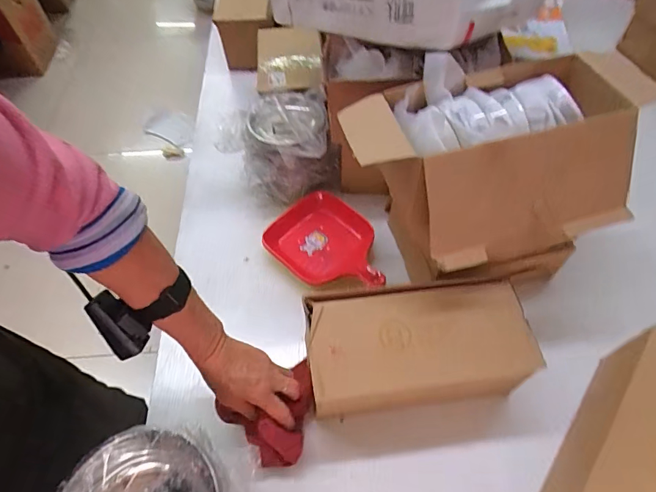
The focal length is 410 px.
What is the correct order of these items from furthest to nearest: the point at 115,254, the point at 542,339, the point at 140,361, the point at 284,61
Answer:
the point at 140,361 → the point at 284,61 → the point at 542,339 → the point at 115,254

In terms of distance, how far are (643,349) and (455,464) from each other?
0.260 meters

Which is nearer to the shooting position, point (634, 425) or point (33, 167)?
point (33, 167)

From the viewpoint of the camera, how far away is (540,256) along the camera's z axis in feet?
1.994

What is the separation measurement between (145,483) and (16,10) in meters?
2.138

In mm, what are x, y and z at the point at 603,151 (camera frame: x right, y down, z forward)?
(300, -104, 451)

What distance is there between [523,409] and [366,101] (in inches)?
18.82

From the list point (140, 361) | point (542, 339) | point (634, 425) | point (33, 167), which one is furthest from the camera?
point (140, 361)

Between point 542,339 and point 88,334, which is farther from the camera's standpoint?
point 88,334

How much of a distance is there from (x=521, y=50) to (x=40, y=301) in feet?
5.004

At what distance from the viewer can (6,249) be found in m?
1.297

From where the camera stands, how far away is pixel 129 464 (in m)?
0.395

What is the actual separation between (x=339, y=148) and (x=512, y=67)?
291 mm

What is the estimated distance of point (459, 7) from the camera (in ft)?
1.516

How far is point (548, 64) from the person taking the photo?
522 millimetres

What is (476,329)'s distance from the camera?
499 mm

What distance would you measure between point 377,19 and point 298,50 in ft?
1.387

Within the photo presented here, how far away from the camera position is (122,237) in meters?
0.361

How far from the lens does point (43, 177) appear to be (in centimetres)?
27.4

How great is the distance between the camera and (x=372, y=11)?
0.573 m

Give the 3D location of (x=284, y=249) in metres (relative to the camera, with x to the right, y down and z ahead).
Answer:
(-0.073, 0.007, 0.686)

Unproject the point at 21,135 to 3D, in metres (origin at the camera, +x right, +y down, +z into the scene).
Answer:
(-0.193, -0.070, 0.261)

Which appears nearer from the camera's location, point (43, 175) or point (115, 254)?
point (43, 175)
